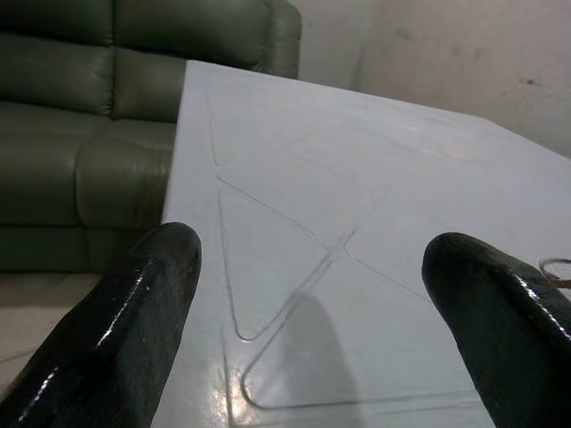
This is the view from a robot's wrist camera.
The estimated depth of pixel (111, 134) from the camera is 100.6 centimetres.
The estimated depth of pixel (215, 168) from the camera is 28.3 centimetres.
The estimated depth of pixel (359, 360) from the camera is 14.3 centimetres.
